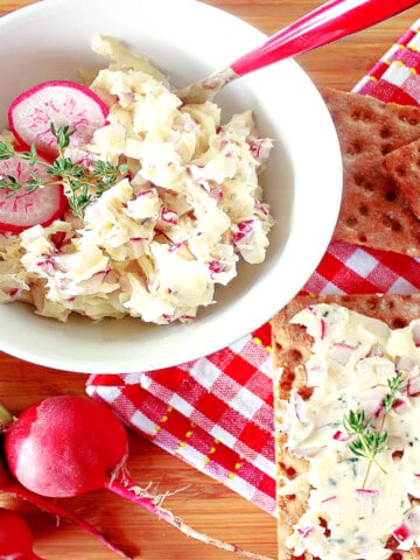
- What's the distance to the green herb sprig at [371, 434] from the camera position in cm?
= 37.6
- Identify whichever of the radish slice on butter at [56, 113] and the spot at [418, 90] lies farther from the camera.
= spot at [418, 90]
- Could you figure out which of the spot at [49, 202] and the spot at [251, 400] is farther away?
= spot at [251, 400]
